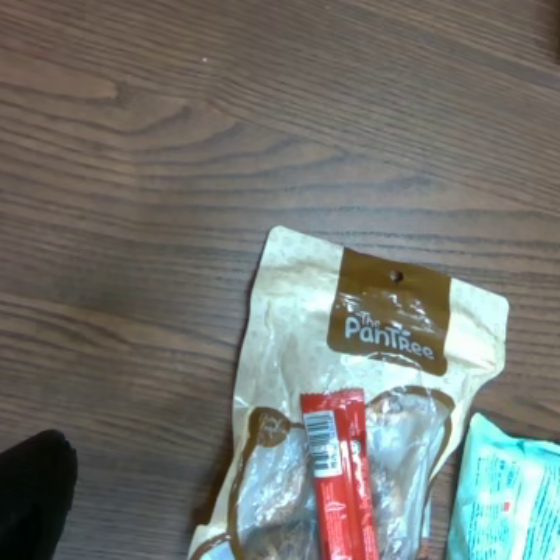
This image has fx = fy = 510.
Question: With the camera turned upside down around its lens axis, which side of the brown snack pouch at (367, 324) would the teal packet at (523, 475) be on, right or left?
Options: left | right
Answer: left

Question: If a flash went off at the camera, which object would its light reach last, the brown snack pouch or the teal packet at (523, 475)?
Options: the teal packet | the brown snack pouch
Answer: the brown snack pouch

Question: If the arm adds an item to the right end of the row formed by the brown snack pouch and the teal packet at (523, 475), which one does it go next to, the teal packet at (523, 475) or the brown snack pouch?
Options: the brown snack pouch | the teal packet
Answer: the teal packet

